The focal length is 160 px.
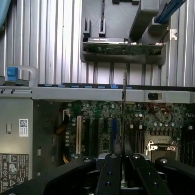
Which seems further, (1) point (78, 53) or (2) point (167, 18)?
(1) point (78, 53)

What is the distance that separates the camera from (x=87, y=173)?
0.099 meters

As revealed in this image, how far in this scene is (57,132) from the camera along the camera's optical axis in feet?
1.036

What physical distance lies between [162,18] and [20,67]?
0.293m

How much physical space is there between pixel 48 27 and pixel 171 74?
1.056 ft

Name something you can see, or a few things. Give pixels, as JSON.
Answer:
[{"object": "ram", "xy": [124, 105]}]

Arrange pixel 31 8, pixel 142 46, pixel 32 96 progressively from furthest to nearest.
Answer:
pixel 31 8 → pixel 142 46 → pixel 32 96

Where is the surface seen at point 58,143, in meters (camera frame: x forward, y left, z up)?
(0.358, 0.086, -0.102)

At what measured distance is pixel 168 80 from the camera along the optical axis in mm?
383

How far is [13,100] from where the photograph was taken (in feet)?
0.768

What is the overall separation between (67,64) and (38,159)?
22.8cm

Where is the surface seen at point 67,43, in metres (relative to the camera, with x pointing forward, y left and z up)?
(0.397, 0.073, 0.130)

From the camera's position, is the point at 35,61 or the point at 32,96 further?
the point at 35,61

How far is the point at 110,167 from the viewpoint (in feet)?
0.309

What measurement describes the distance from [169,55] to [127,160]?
34.8 cm

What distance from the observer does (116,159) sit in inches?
4.22

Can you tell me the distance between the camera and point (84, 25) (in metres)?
0.372

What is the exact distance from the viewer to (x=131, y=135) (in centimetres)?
37.0
